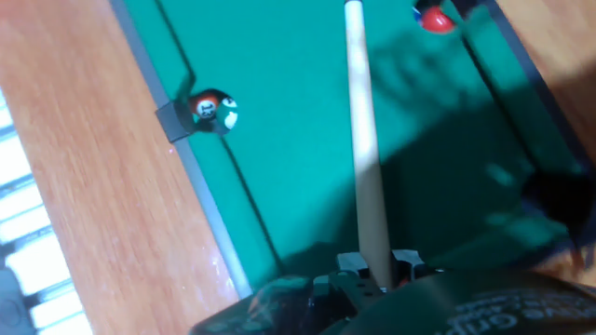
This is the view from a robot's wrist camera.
Q: Point to a ball.
A: column 212, row 110
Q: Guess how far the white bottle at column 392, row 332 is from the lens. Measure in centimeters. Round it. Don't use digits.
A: Not in this picture.
Q: Estimate how far from the lens the spot at column 54, row 159 is. Measure in centimeters. Round it. Don't use digits.
A: Thirty-three centimetres.
